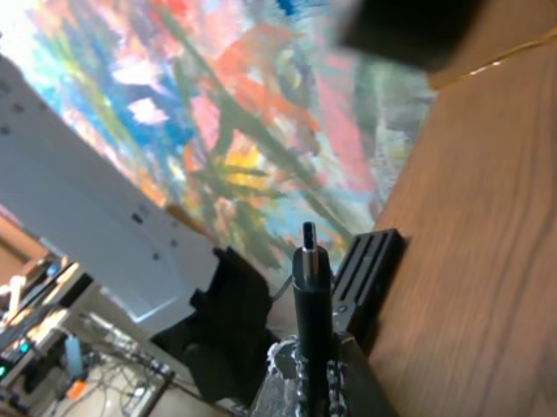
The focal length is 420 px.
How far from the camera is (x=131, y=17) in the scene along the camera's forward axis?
1023mm

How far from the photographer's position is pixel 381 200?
1022 millimetres

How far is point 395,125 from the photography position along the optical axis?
0.844 metres

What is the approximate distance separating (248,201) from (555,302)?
110.4cm

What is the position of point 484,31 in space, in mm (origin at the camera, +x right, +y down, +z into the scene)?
(316, -271, 628)

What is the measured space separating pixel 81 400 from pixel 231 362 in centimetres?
339.3

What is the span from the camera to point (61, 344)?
1318 mm

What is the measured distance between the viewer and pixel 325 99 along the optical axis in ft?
2.930

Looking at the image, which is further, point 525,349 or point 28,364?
point 28,364

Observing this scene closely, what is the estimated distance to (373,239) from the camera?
476 millimetres

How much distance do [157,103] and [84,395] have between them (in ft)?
9.189

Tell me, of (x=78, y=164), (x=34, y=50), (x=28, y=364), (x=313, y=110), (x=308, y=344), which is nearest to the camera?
(x=308, y=344)

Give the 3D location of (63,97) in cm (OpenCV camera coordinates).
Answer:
(-73.1, -38.0, 149.2)

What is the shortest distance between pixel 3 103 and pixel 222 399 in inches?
9.57

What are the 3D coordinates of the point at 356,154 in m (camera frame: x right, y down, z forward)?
(0.180, -0.123, 0.959)

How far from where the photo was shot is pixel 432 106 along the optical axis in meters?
0.679

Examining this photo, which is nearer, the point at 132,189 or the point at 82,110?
the point at 132,189

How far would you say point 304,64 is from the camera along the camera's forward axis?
854 millimetres

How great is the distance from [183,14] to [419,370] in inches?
34.30

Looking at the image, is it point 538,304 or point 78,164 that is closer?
point 78,164

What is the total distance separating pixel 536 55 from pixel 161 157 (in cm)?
114.6

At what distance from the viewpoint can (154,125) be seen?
51.97 inches

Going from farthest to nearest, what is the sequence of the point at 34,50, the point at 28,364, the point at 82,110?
the point at 82,110
the point at 34,50
the point at 28,364
